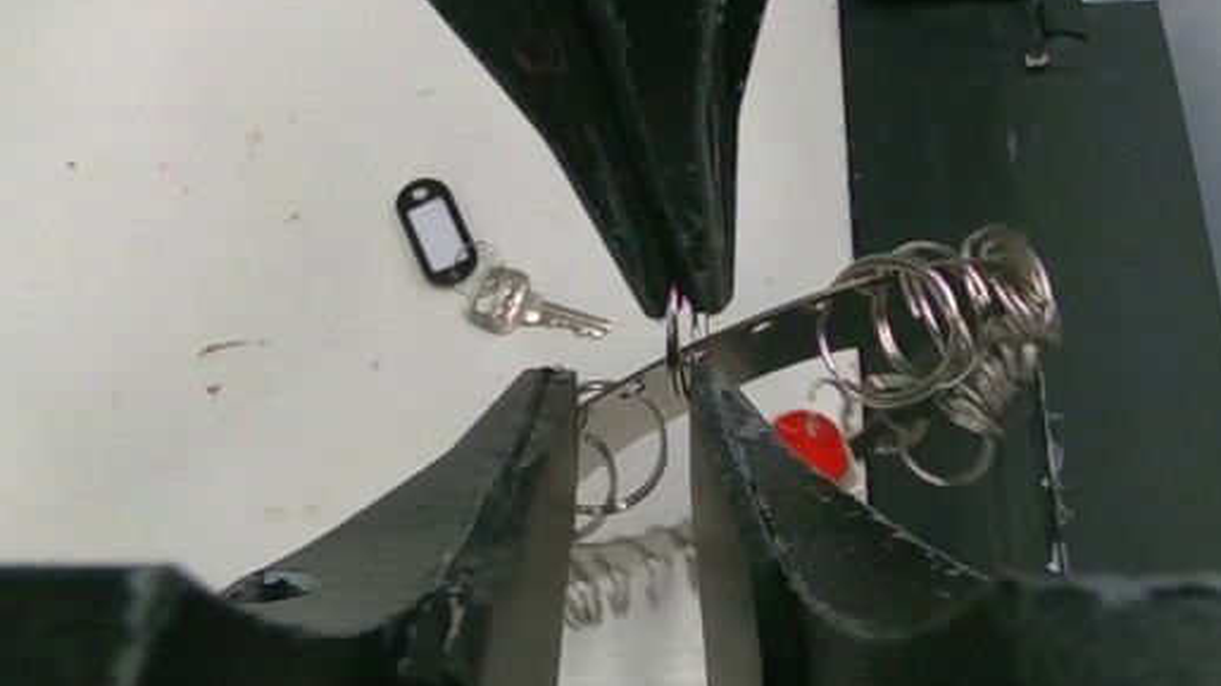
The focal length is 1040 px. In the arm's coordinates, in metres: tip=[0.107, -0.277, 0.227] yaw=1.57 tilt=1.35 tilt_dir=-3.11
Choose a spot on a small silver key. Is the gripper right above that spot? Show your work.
Small silver key: pixel (503, 306)
Where the gripper would land: (711, 609)
Gap right in the image: about -0.070 m
Gap up in the image: about 0.102 m
Image right, in the arm's axes = (cos(yaw), sin(yaw)) = (cos(1.57), sin(1.57)) = (0.001, 1.000)
Image up, in the arm's axes = (-sin(yaw), cos(yaw)) = (-1.000, 0.001)
Move = gap right * image right + gap up * image up = -0.070 * (0.001, 1.000) + 0.102 * (-1.000, 0.001) = (-0.102, -0.070) m
New position = tip + move = (0.107, -0.277) + (-0.102, -0.070) = (0.005, -0.347) m
Length of the move = sqrt((-0.102)^2 + (-0.070)^2) = 0.124 m
Lined up (within 0.02 m)? 0.124 >= 0.02, so no
